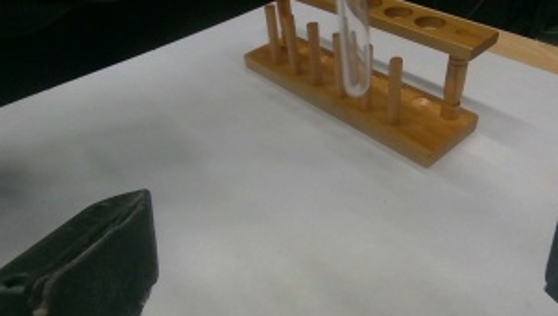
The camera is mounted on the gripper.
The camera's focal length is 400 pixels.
### In this picture, how far from the camera is the surface at (278,274) (m)?
About 0.248 m.

### how much deeper in the frame is the surface at (414,2) than the surface at (276,85)
I need it in m.
About 1.133 m.

### Find the real distance, not the image one, between the surface at (557,28) and the surface at (414,2). I need it in m.
About 0.700 m.

